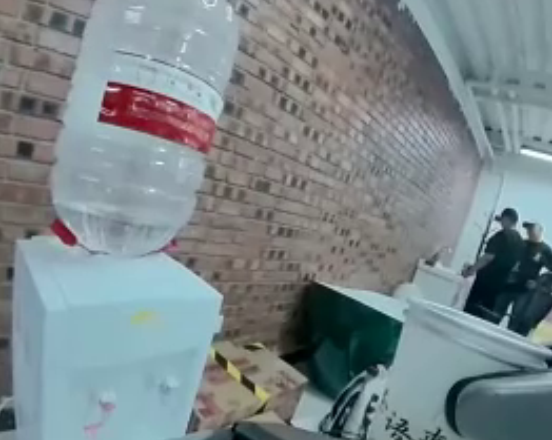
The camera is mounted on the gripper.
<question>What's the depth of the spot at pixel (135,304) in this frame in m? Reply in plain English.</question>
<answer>Relative to the camera, the spot at pixel (135,304) sits at a depth of 0.38 metres.</answer>
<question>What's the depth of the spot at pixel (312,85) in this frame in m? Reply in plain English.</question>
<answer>Relative to the camera, the spot at pixel (312,85) sits at a depth of 1.37 metres.</answer>
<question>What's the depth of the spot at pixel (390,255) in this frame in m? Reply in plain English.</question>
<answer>Relative to the camera, the spot at pixel (390,255) sits at a depth of 2.57 metres.</answer>
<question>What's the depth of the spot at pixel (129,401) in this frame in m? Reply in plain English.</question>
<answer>Relative to the camera, the spot at pixel (129,401) sits at a depth of 0.43 metres.</answer>
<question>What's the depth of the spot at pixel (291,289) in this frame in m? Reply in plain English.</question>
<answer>Relative to the camera, the spot at pixel (291,289) sits at a depth of 1.67 metres.</answer>
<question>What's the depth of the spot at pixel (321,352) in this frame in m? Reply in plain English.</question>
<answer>Relative to the camera, the spot at pixel (321,352) sits at a depth of 1.65 metres.</answer>
